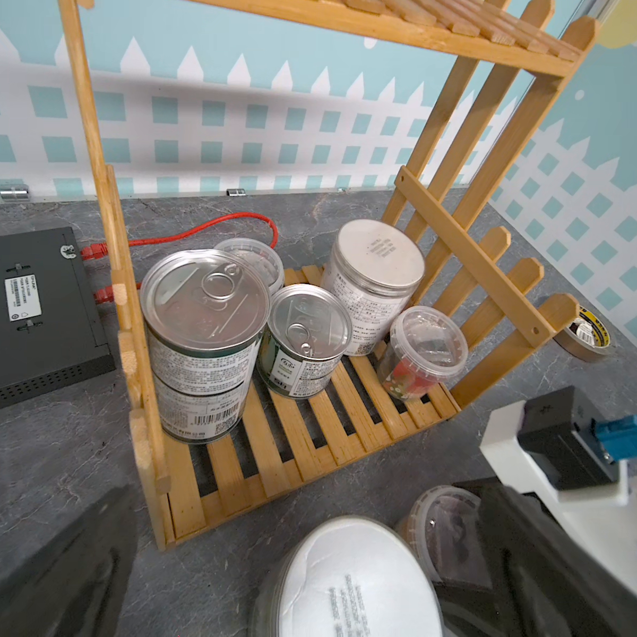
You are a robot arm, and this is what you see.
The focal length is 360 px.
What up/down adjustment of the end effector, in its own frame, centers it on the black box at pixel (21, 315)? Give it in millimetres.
Down by 49 millimetres

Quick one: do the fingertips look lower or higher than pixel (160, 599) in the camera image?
Higher

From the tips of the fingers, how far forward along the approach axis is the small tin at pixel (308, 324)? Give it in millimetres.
About 196 millimetres

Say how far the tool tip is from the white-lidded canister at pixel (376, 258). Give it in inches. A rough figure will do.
About 9 inches

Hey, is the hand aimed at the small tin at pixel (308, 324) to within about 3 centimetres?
No

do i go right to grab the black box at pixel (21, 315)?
No

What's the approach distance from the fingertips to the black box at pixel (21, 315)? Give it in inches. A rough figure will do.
About 8 inches

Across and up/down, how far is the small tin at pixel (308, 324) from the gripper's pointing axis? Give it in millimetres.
Right by 4 millimetres, then down by 56 millimetres

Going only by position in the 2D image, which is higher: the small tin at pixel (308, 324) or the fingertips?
The small tin at pixel (308, 324)

